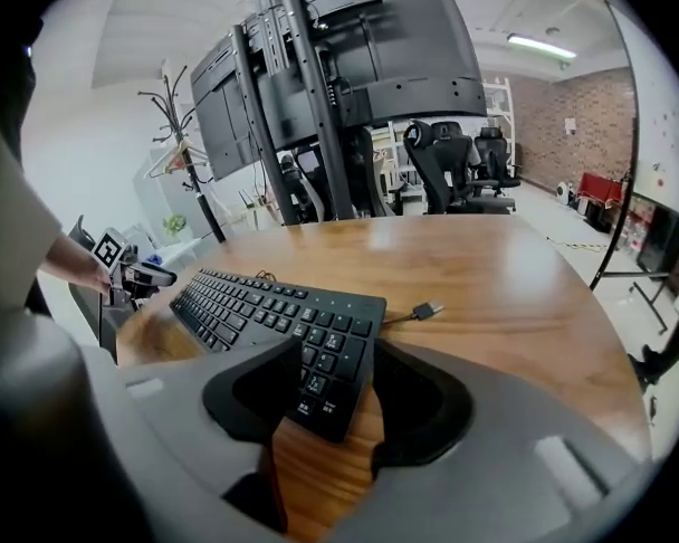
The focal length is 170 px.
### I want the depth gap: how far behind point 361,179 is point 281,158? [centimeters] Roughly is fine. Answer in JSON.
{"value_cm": 122}

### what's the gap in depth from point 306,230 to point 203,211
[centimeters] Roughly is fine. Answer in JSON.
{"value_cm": 27}

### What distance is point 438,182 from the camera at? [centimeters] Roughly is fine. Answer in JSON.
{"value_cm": 86}

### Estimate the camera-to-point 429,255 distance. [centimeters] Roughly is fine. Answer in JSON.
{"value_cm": 25}

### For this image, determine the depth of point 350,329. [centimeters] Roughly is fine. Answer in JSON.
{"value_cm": 15}

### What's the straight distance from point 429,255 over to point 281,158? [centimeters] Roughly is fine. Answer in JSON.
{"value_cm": 263}

